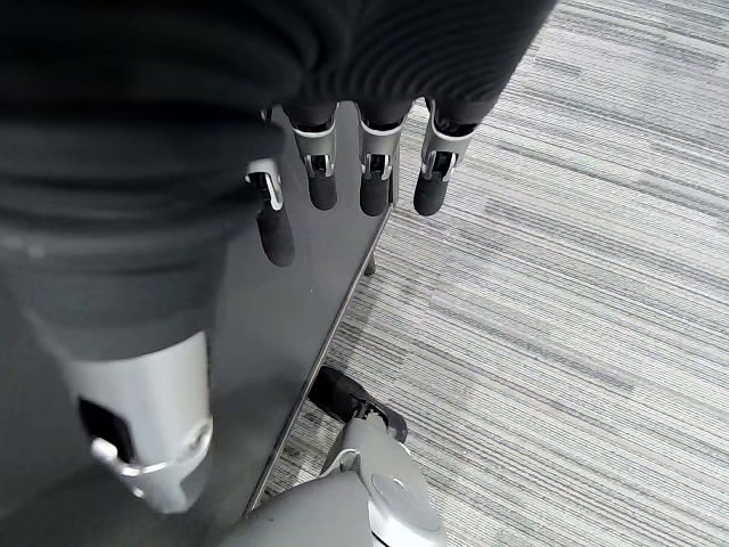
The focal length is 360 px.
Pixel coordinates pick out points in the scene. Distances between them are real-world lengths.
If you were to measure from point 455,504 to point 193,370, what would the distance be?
605 millimetres

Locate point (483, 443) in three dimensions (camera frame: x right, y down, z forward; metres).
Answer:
(0.214, 0.242, 0.570)

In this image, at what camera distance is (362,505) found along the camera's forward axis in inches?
8.52

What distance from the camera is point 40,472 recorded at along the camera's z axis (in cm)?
11.9

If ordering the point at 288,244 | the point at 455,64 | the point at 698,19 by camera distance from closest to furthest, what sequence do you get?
1. the point at 455,64
2. the point at 288,244
3. the point at 698,19

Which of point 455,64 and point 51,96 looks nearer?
point 51,96

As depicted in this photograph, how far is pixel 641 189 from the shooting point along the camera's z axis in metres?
0.628

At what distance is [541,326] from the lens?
59.7 centimetres

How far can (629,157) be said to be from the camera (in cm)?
64.3

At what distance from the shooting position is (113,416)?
0.076 metres

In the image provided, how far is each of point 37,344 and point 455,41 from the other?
126 millimetres

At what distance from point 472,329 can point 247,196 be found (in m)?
0.593

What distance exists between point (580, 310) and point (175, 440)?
0.665 m

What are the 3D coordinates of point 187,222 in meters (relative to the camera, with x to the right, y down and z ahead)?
(-0.028, -0.012, 0.064)

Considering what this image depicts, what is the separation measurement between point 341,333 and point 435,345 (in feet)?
0.541

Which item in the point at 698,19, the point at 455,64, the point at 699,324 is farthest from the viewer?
the point at 698,19

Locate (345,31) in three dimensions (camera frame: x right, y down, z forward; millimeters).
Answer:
(0, -42, 59)

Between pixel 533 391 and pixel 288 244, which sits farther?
pixel 533 391

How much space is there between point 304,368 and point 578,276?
514mm

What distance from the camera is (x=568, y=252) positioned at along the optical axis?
2.034ft

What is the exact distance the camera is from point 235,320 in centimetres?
19.5

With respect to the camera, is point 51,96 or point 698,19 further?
point 698,19

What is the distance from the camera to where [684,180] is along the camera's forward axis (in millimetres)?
621
